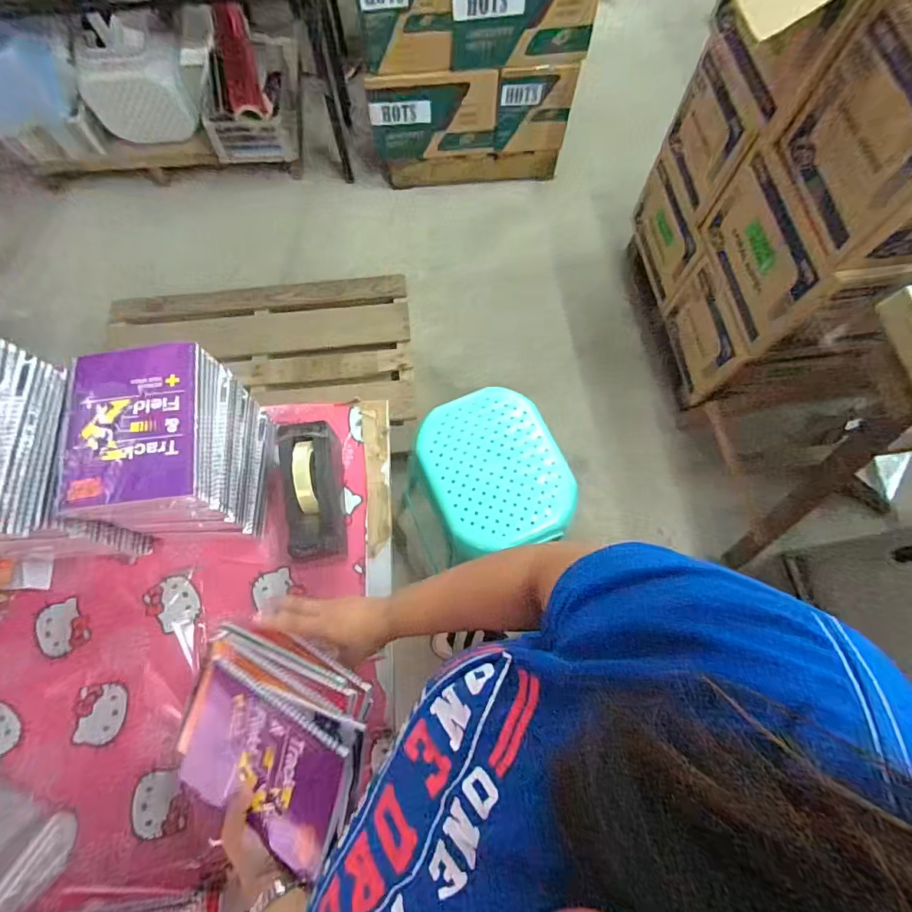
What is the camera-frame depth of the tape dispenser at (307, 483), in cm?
71.3
